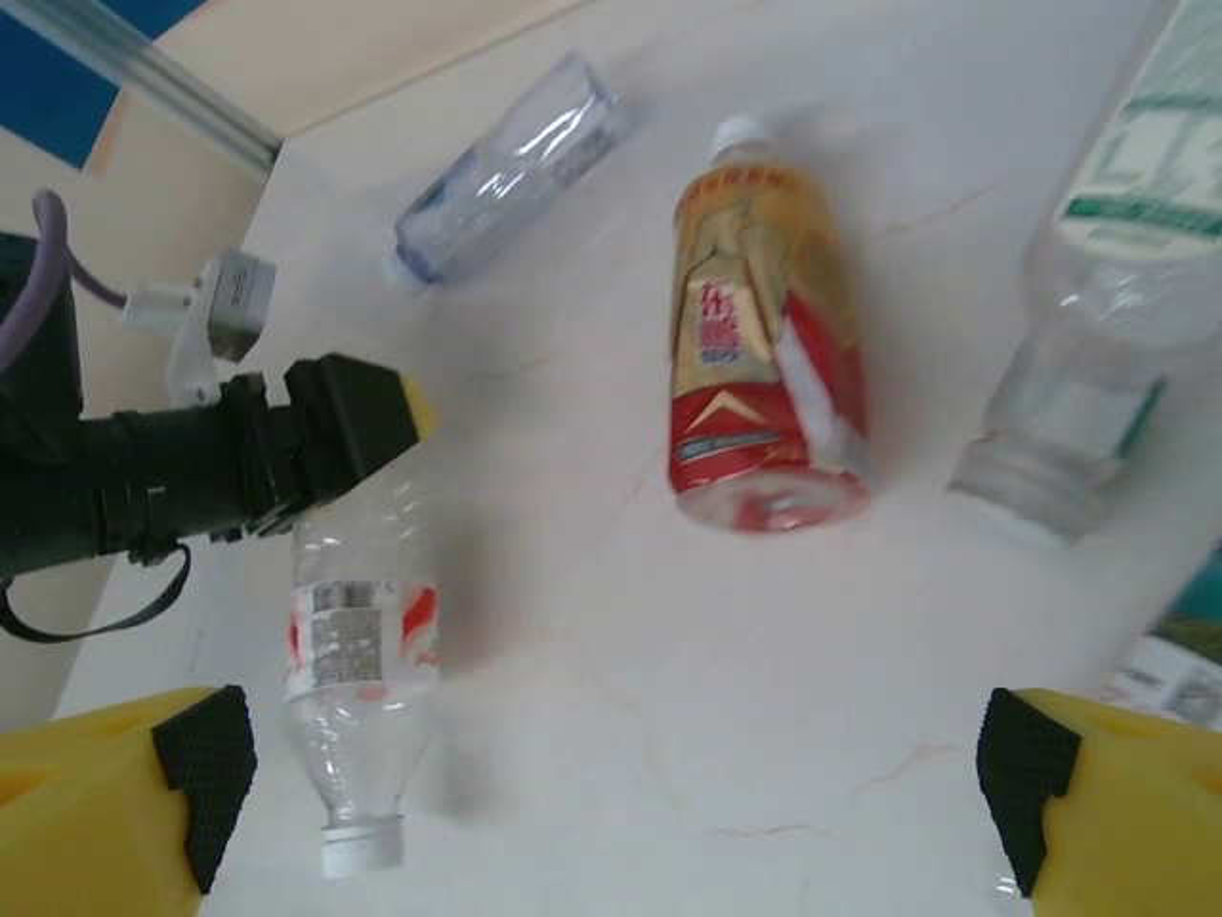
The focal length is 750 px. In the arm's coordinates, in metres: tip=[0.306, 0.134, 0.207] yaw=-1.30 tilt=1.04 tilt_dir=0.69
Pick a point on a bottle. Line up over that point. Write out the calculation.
Bottle: pixel (359, 639)
Spot straight below the gripper: (958, 779)
Error right in the picture ≈ -0.218 m
Error up in the picture ≈ 0.055 m
Picture right, in the arm's axes = (cos(yaw), sin(yaw)) = (cos(-1.30), sin(-1.30)) = (0.267, -0.964)
Picture up, in the arm's axes = (-sin(yaw), cos(yaw)) = (0.964, 0.267)
Move = error right × picture right + error up × picture up = -0.218 × (0.267, -0.964) + 0.055 × (0.964, 0.267) = (-0.005, 0.225) m
Goal = tip + move = (0.306, 0.134) + (-0.005, 0.225) = (0.301, 0.359) m
Length of the move = √((-0.005)² + 0.225²) = 0.225 m
Lined up to begin with (within 0.02 m)? 0.225 ≥ 0.02, so no
